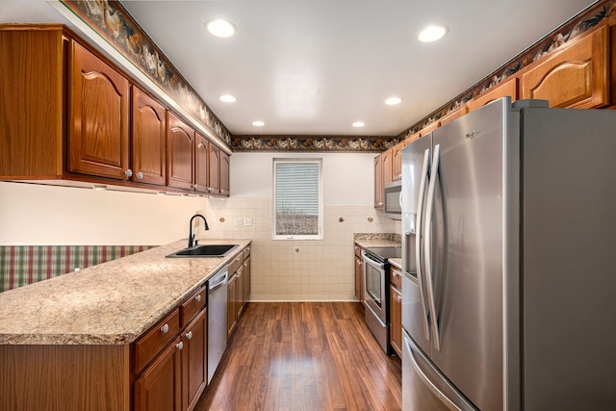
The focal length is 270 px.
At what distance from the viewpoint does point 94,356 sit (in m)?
1.04

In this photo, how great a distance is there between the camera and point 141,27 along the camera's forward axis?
1.58 metres

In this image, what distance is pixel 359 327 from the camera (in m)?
3.18

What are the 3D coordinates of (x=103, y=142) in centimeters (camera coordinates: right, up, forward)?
(-101, 31, 135)

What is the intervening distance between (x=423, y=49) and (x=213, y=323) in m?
2.46

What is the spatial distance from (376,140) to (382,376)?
10.1 feet

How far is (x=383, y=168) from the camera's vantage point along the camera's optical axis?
3621mm

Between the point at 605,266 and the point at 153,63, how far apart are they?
2.50 meters

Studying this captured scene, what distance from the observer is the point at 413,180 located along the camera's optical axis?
161cm

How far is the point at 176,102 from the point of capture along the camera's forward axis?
208cm

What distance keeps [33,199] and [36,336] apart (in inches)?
99.8

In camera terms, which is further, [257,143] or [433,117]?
[257,143]

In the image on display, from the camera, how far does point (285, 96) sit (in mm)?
2602

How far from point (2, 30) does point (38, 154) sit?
0.54 meters

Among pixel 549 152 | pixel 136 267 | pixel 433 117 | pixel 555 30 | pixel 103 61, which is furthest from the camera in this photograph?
pixel 433 117

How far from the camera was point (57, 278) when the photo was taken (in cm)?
177

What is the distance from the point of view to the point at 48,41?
44.3 inches

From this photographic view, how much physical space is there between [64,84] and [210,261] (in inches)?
60.2

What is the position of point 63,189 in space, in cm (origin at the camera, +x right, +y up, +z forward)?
(-245, 16, 273)

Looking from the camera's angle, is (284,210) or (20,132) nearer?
(20,132)

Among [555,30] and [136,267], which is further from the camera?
[136,267]

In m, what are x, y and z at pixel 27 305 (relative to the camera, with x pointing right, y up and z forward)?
(-1.30, -0.46, 1.26)

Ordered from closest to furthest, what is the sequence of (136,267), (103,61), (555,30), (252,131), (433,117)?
(103,61)
(555,30)
(136,267)
(433,117)
(252,131)
